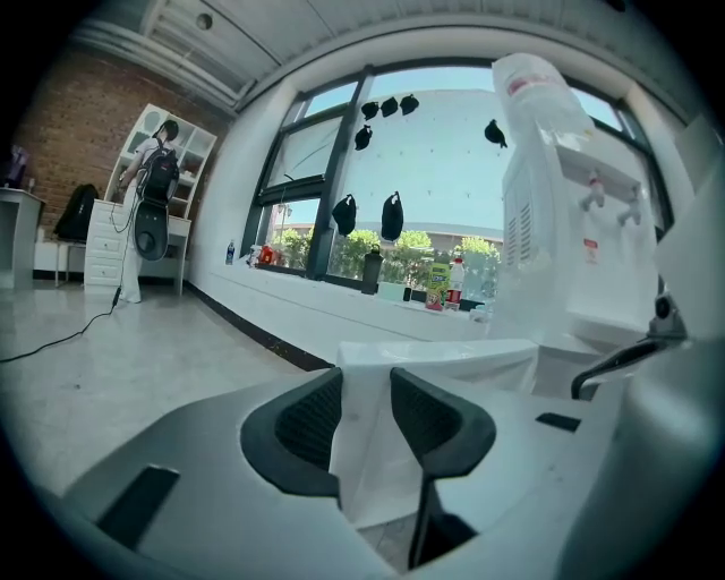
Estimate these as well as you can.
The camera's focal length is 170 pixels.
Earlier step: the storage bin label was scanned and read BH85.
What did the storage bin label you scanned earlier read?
The storage bin label read BH85.

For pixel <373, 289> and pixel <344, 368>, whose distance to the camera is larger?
pixel <373, 289>

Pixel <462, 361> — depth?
112 mm

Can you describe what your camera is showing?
My gripper is in front of a bright room with a large window, a water dispenser on the right, items along the windowsill, and a person wearing a backpack near a desk and shelves on the left.

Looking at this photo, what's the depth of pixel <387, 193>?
942 mm

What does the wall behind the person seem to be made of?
It seems to be made of brick.

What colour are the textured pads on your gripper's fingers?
Black

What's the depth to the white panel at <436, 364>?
107 mm

